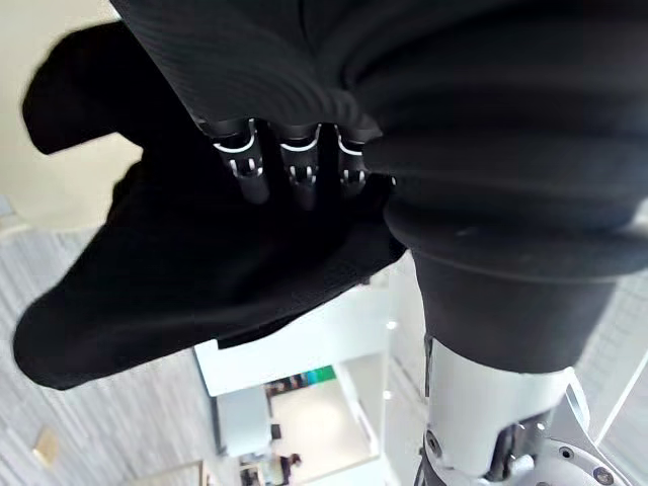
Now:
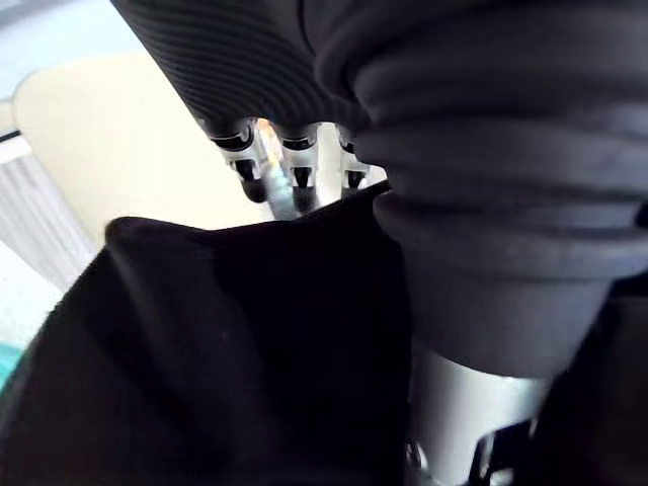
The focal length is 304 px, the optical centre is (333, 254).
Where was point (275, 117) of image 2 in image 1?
on the gripper
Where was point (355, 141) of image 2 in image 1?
on the gripper
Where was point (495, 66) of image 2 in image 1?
on the gripper
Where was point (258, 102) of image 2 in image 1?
on the gripper
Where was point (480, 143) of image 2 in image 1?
on the gripper
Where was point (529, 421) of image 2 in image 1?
on the gripper
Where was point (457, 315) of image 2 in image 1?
on the gripper
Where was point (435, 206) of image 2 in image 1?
on the gripper
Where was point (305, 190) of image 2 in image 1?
on the gripper
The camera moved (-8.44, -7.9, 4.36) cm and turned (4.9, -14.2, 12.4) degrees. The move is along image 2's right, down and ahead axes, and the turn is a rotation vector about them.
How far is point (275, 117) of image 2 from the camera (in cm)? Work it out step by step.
Match in image 1: it moves with the camera, so can't triangulate
Depth by eye: about 10.0 cm
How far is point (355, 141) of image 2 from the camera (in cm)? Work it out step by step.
Match in image 1: it moves with the camera, so can't triangulate
Depth by eye: about 7.1 cm
